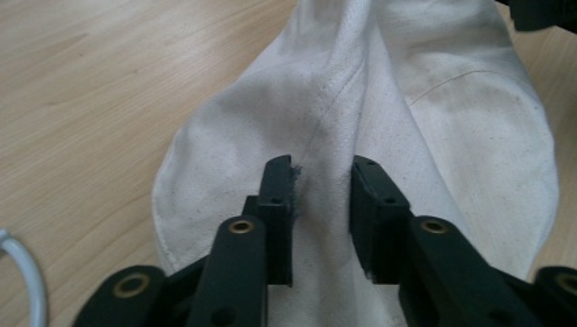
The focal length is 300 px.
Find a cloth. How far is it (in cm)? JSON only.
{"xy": [387, 81], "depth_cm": 14.6}
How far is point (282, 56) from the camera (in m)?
0.192
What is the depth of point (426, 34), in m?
0.195
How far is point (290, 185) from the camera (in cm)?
8.8
